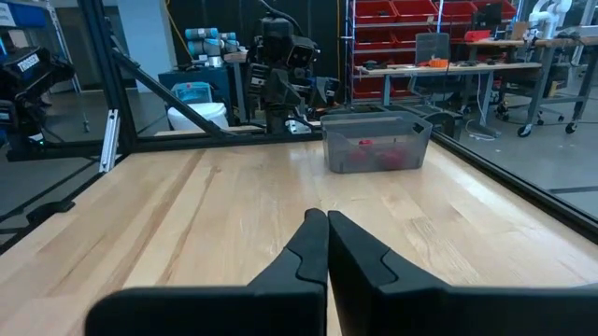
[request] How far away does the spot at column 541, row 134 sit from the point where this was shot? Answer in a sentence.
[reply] Along the camera's viewing axis, the spot at column 541, row 134 is 310.0cm out.
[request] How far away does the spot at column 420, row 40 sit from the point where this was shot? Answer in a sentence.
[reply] Along the camera's viewing axis, the spot at column 420, row 40 is 314.9cm out.
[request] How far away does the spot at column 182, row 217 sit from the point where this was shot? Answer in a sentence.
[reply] Along the camera's viewing axis, the spot at column 182, row 217 is 44.7cm out.
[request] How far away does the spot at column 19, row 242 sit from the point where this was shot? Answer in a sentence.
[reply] Along the camera's viewing axis, the spot at column 19, row 242 is 40.4cm out.
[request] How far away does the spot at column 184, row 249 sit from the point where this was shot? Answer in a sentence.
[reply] Along the camera's viewing axis, the spot at column 184, row 249 is 37.6cm out.
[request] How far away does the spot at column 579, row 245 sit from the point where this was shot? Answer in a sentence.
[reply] Along the camera's viewing axis, the spot at column 579, row 245 is 34.9cm out.
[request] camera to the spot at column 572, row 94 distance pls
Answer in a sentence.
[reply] The estimated depth of the spot at column 572, row 94 from the camera is 325.7cm.
